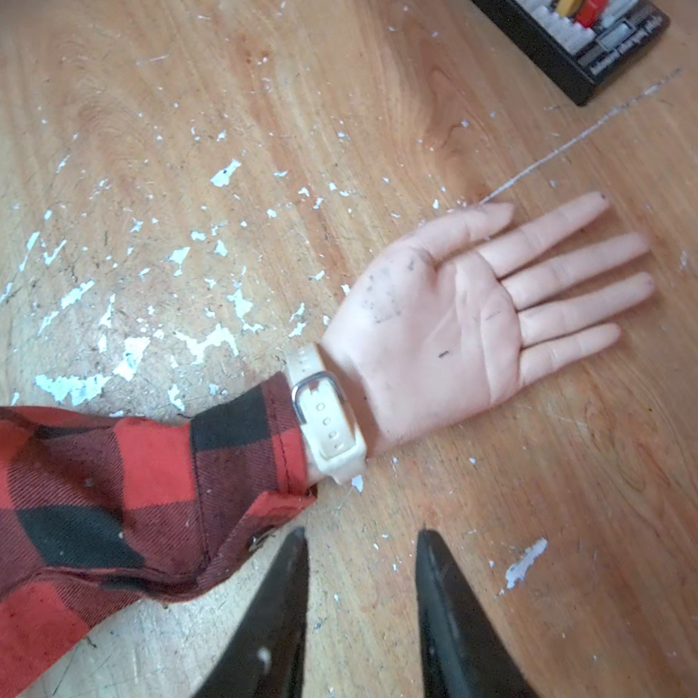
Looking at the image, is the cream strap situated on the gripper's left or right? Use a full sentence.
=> To line up with the cream strap, the gripper must shift left.
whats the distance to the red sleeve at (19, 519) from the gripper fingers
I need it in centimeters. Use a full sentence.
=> The red sleeve sits 13.2cm from the gripper's fingertips.
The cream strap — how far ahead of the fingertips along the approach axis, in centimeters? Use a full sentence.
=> The remaining forward travel before the fingers are even with the cream strap is 6.0cm.
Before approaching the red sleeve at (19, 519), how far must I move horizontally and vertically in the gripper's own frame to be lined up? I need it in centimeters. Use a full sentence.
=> The alignment correction needed for the red sleeve at (19, 519) in the tool frame is 12.2cm left and 3.4cm down.
